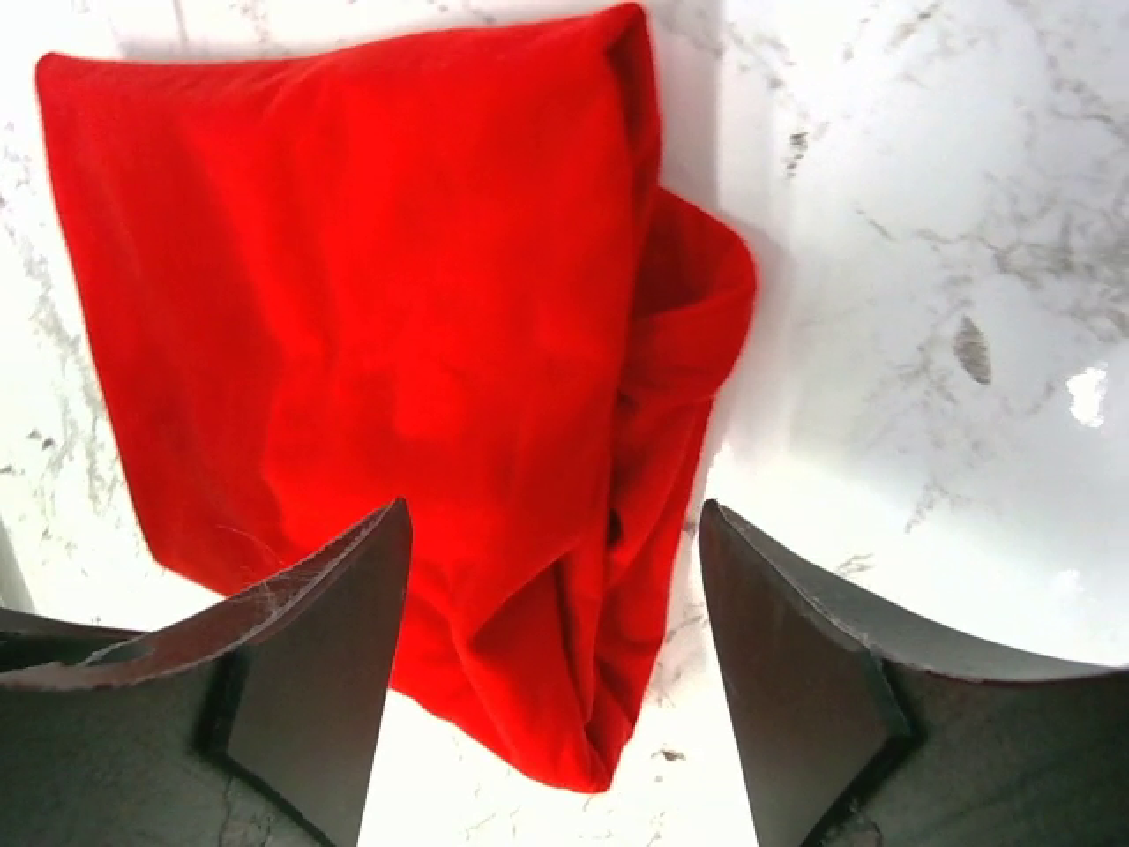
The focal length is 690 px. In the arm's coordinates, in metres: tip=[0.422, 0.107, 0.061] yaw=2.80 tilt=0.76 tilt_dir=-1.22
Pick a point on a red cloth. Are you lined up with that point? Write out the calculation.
Red cloth: at (381, 272)
Where the gripper would land if lowered straight down: (591, 493)
Error right in the picture: about -0.067 m
Error up in the picture: about 0.048 m
Picture right, in the arm's axes = (cos(yaw), sin(yaw)) = (cos(2.80), sin(2.80)) = (-0.942, 0.335)
Picture up, in the arm's axes = (-sin(yaw), cos(yaw)) = (-0.335, -0.942)
Move = error right * picture right + error up * picture up = -0.067 * (-0.942, 0.335) + 0.048 * (-0.335, -0.942) = (0.047, -0.068) m
Target = tip + move = (0.422, 0.107) + (0.047, -0.068) = (0.469, 0.039) m
Length of the move = sqrt(0.047^2 + (-0.068)^2) = 0.083 m
Lined up (within 0.02 m)? 0.083 >= 0.02, so no
